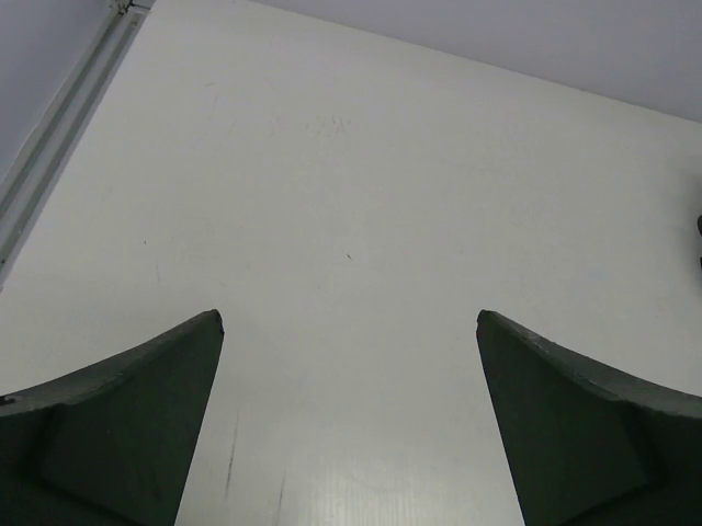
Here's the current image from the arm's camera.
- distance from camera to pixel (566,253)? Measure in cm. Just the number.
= 52.5
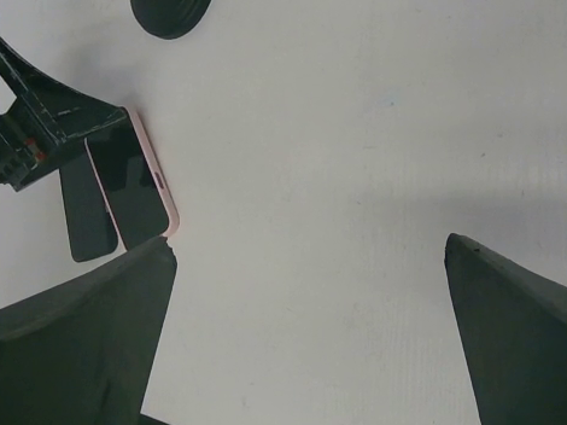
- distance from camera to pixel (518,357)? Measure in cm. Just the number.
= 9.5
